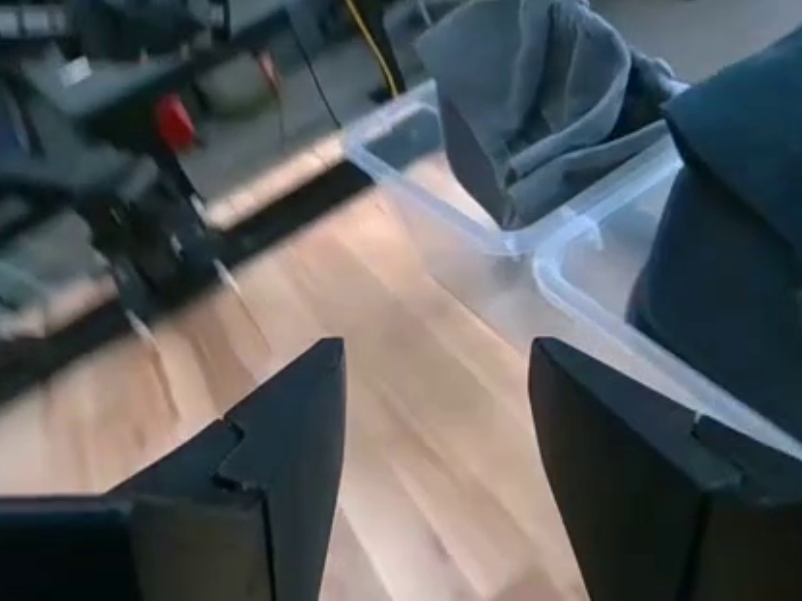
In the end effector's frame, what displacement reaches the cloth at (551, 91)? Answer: The fingertips need to go 11 cm to the right, 0 cm up and 38 cm forward.
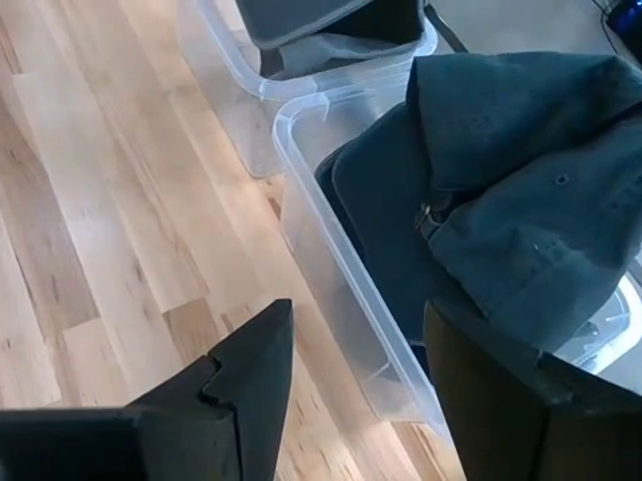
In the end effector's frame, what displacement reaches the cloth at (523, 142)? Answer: The fingertips need to go 11 cm to the right, 2 cm up and 18 cm forward.
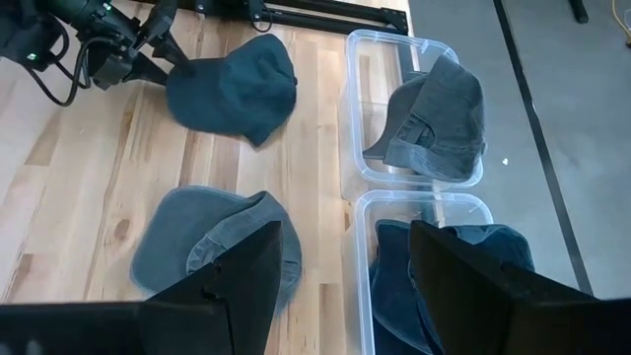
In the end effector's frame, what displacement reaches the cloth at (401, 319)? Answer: The fingertips need to go 9 cm to the right, 27 cm down and 23 cm forward.
